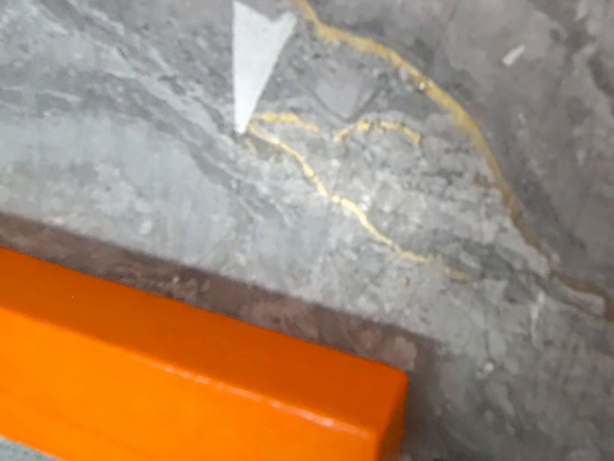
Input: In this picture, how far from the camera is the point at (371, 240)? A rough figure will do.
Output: 9 cm.
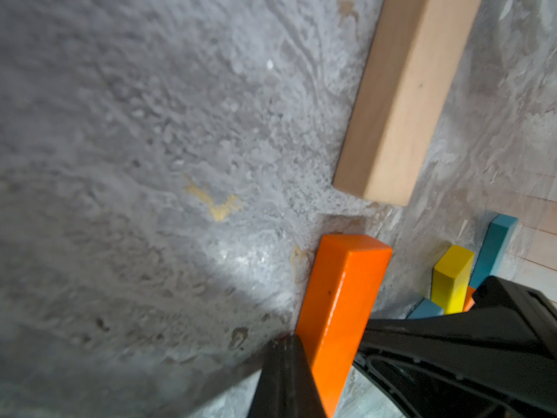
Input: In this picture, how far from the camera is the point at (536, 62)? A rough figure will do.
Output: 16 cm.
